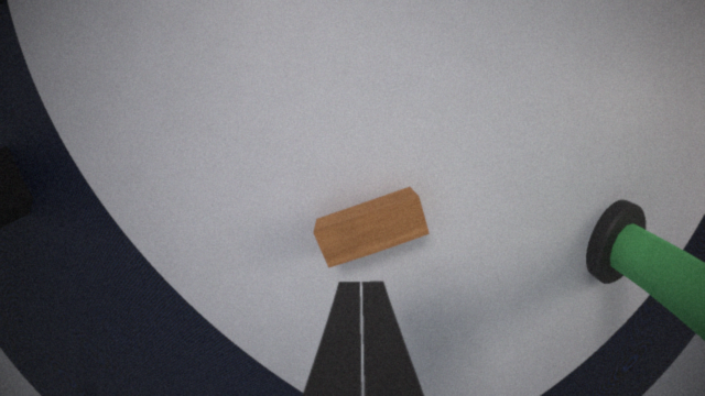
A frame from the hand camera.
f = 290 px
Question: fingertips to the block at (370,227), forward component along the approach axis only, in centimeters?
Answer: That'd be 8.4 centimeters.

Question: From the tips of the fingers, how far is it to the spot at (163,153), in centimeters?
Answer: About 18.2 centimeters straight-line.

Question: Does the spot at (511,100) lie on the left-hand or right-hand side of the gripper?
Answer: Confirmed: right.

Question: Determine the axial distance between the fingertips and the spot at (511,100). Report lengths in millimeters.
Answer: It's 116 millimeters.

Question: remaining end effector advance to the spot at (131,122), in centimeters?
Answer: Roughly 10.1 centimeters.

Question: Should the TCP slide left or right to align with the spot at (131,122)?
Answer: left

